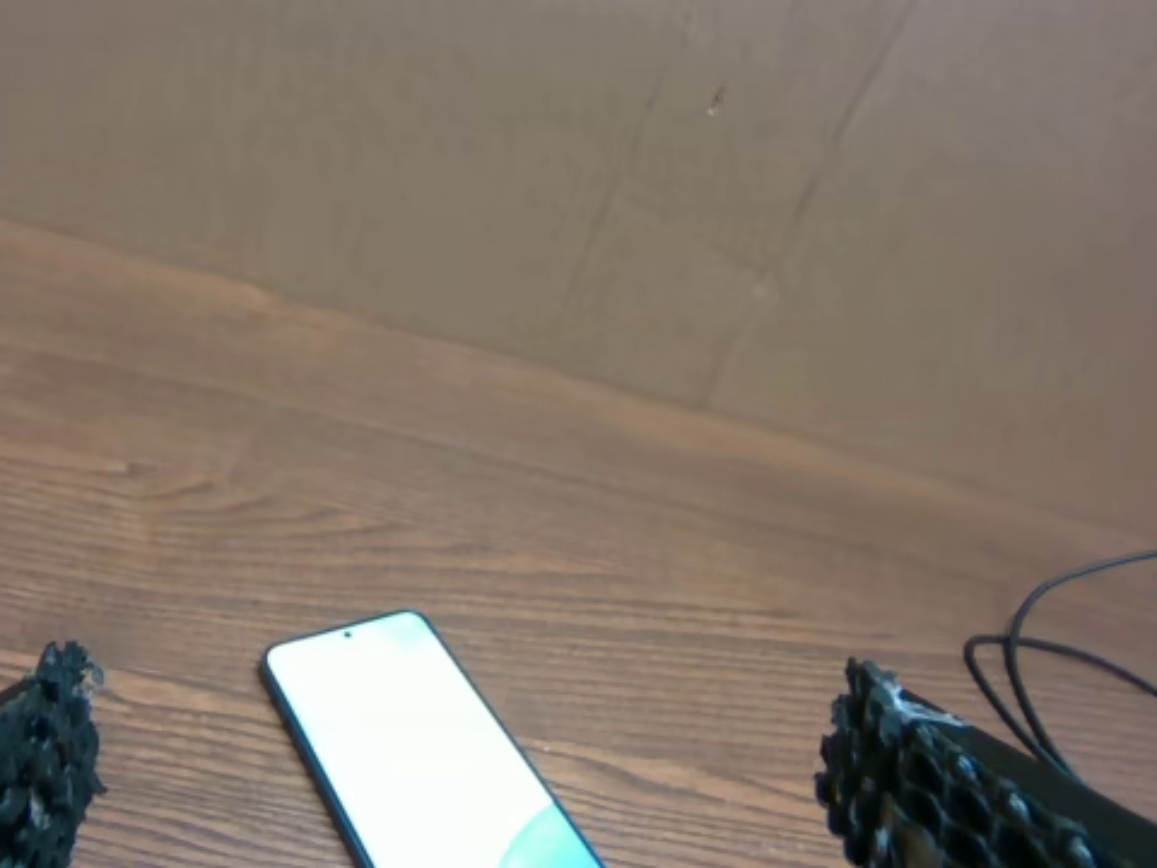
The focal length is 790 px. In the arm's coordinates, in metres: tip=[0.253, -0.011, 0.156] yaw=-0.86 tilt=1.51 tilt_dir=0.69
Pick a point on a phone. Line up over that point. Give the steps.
Phone: at (439, 799)
Spot straight below the gripper: below the image
Gap right in the image ≈ 0.047 m
Gap up in the image ≈ 0.108 m
Image right, in the arm's axes = (cos(yaw), sin(yaw)) = (cos(-0.86), sin(-0.86)) = (0.652, -0.758)
Image up, in the arm's axes = (-sin(yaw), cos(yaw)) = (0.758, 0.652)
Move = gap right * image right + gap up * image up = 0.047 * (0.652, -0.758) + 0.108 * (0.758, 0.652) = (0.113, 0.035) m
New position = tip + move = (0.253, -0.011) + (0.113, 0.035) = (0.366, 0.024) m
Distance to move = sqrt(0.113^2 + 0.035^2) = 0.118 m
Already lined up (within 0.02 m)? 0.118 >= 0.02, so no
